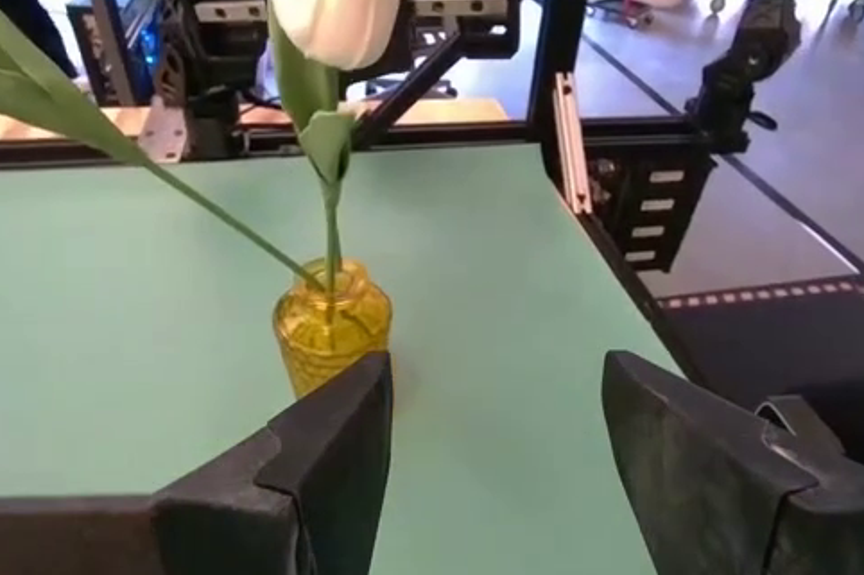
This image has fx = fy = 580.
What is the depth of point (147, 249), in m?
0.50
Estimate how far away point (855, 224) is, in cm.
219.8
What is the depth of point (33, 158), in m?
0.58
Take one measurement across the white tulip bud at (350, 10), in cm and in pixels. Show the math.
Physical span ≈ 3.3 cm
Edge pixels: (273, 10), (398, 10)
Span in pixels = 398 − 273 = 125 px
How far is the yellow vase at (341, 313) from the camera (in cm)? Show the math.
Physical span ≈ 7.0 cm
Edge pixels: (280, 348), (382, 291)
Span in pixels = √((382 − 280)² + (348 − 291)²) = 117 px
Depth = focal length × physical span ÷ span in pixels = 580 × 7.0 ÷ 117 = 34.7 cm
